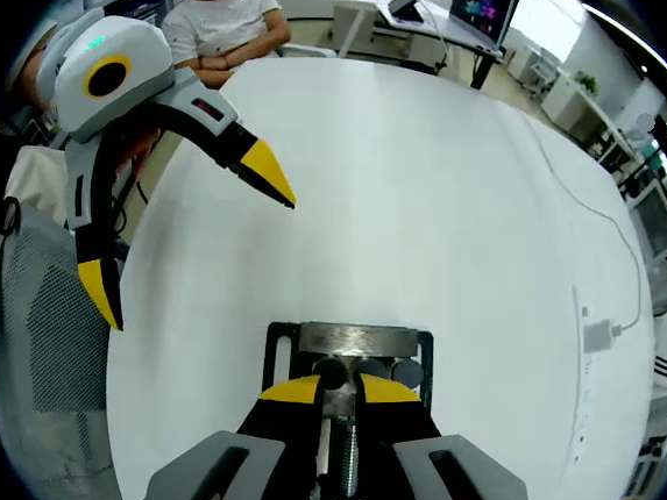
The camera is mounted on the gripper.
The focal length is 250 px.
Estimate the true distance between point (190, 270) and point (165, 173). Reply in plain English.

Around 14.9 cm.

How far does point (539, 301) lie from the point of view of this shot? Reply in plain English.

Somewhere near 21.2 cm.

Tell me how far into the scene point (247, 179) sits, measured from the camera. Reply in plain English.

15.3 cm, roughly.

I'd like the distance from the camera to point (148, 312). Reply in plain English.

Close to 18.2 cm.

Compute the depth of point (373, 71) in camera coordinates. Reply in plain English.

Roughly 38.0 cm from the viewpoint.

